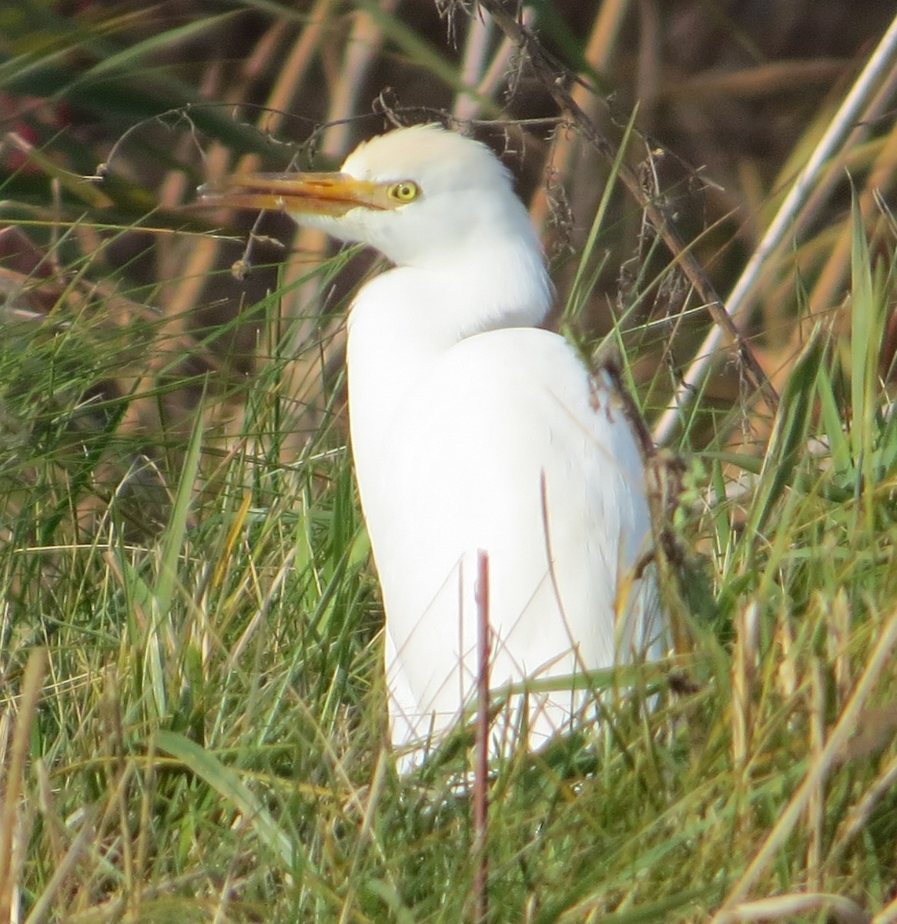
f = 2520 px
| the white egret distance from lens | 854 mm |
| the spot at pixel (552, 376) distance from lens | 857 mm |
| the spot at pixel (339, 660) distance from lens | 837 mm |
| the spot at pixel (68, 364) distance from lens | 913 mm |
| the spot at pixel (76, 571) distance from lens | 894 mm |
